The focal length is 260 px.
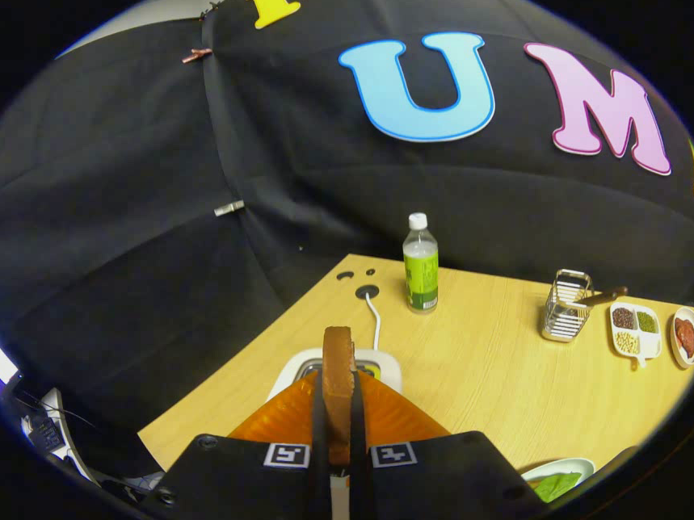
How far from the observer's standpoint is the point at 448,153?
50.0 centimetres

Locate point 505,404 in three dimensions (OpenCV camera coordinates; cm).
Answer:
(22.9, 23.4, 27.3)

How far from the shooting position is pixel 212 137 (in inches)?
29.64

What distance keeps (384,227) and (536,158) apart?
0.45m

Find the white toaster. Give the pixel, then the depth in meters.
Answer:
(384,363), 0.224 meters

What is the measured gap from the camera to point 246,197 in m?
0.86

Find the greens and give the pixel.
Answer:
(557,485)

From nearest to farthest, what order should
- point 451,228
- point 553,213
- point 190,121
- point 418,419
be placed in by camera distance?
point 418,419, point 553,213, point 451,228, point 190,121

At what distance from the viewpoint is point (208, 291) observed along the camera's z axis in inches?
31.67

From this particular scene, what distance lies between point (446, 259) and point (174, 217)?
81.3cm

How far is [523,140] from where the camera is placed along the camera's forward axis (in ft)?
1.28

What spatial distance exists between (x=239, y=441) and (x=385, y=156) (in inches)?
25.27

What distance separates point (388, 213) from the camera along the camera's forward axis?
67.8 centimetres

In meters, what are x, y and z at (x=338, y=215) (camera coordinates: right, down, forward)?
(-0.024, -0.149, 0.772)

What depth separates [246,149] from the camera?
2.567 feet

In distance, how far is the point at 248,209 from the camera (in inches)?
34.93

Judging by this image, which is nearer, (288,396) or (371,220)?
(288,396)

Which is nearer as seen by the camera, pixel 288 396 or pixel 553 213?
pixel 288 396

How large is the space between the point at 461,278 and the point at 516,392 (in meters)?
0.35
